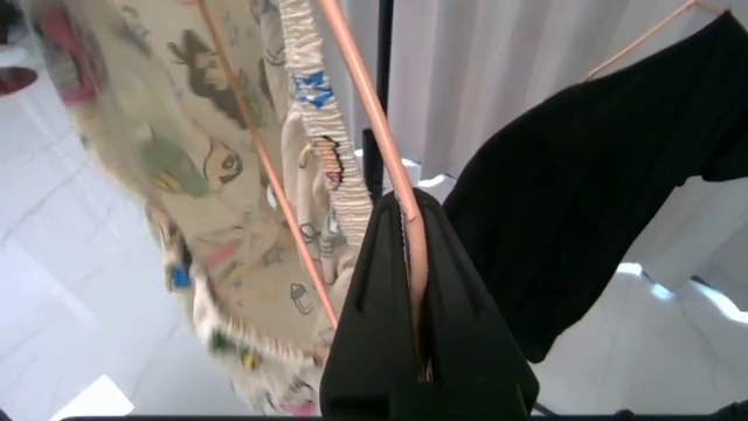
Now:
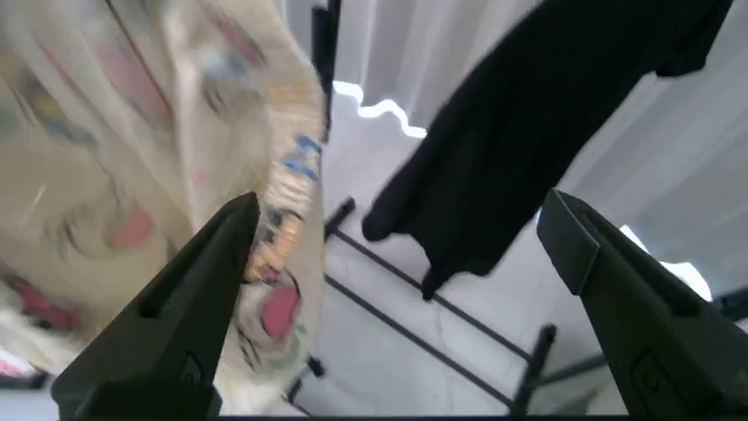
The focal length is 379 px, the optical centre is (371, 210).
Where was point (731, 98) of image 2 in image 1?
out of view
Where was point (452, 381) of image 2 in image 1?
out of view
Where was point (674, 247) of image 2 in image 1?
out of view
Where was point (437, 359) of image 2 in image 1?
out of view
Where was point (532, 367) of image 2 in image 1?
out of view
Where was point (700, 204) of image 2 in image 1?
out of view
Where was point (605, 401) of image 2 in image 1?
out of view
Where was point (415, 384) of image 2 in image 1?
out of view
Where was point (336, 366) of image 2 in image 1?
out of view
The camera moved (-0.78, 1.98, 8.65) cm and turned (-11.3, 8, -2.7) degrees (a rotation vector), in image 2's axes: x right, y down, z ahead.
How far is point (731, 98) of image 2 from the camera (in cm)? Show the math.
Match in image 1: out of view, so can't triangulate
Depth by eye ≈ 87.0 cm
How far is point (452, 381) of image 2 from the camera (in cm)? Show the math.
Match in image 1: out of view, so can't triangulate
Depth by eye ≈ 100.9 cm
